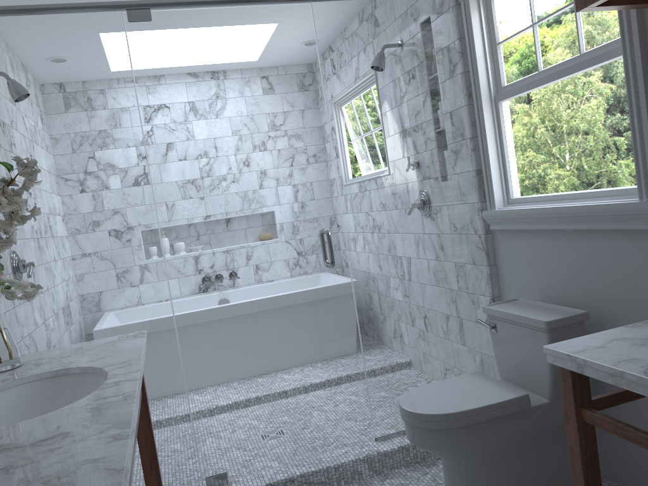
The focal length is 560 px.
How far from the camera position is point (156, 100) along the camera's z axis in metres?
7.09

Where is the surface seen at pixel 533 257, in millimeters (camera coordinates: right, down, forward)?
(945, 67, 2536)

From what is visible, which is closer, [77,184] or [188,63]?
[77,184]

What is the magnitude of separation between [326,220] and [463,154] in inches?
75.2

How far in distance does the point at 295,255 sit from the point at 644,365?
5369 mm

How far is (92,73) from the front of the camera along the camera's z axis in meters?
6.96

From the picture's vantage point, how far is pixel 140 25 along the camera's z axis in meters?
6.45

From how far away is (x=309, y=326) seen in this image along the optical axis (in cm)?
570

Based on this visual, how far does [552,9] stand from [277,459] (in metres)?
13.2

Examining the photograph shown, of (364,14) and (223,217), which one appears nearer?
(223,217)

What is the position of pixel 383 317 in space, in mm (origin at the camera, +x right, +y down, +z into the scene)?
(645, 802, 6050)

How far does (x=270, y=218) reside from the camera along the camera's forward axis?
22.4 ft

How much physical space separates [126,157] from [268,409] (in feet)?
12.0

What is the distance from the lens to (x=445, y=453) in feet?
6.87

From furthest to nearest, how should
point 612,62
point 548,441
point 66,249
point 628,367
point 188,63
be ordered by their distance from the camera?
point 612,62 → point 188,63 → point 66,249 → point 548,441 → point 628,367

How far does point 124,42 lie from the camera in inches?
281

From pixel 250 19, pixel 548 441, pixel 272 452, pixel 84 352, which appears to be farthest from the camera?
pixel 250 19

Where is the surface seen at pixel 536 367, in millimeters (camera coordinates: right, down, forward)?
(834, 487, 2197)

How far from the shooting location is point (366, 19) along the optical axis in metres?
7.00

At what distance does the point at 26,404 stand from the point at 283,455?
2811mm

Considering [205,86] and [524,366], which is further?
[205,86]

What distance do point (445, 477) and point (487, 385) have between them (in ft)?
1.31

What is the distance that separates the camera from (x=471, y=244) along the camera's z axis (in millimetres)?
5460
